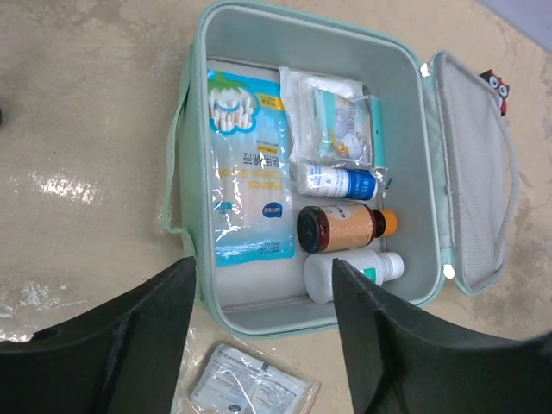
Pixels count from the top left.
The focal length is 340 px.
If you measured from the camera, would the spot at pixel x=232, y=49 or the spot at pixel x=496, y=99 be closer?
Answer:
spot at pixel x=232, y=49
How far is the spot at pixel x=298, y=106 from where the picture was taken (cm)?
Answer:
32.9
What's the depth of the spot at pixel x=458, y=89 in this frame (cm)?
Answer:
35.4
Does the spot at pixel x=197, y=136 or the spot at pixel x=236, y=353 sit farther from the camera?
Answer:
spot at pixel x=236, y=353
